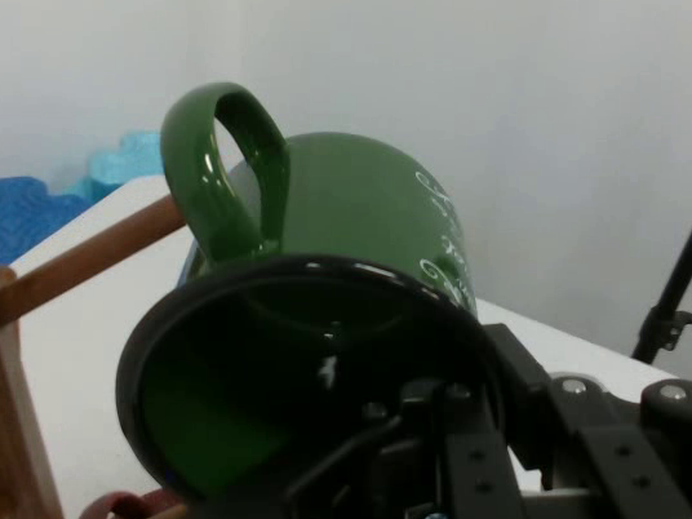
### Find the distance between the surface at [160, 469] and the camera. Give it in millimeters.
About 175 mm

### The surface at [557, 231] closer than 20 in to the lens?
No

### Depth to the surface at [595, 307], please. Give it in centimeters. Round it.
About 105 cm

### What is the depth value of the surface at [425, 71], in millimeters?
About 941 mm

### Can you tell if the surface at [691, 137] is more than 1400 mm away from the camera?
No

